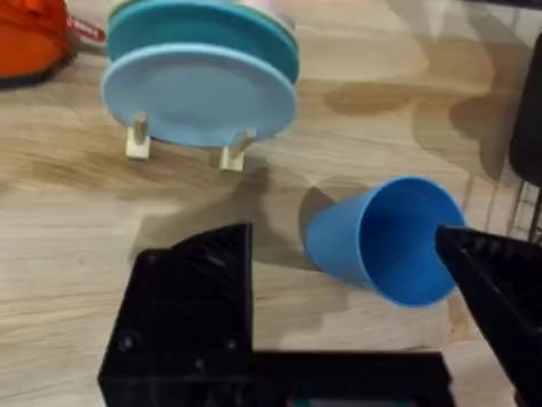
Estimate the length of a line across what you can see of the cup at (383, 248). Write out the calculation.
Real size ≈ 7.1 cm
Opposite edges: (367, 288), (415, 177)
Apparent size = √((415 - 367)² + (288 - 177)²) = 121 px
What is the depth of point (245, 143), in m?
0.264
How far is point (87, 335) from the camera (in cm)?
28.0
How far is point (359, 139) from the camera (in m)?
0.351
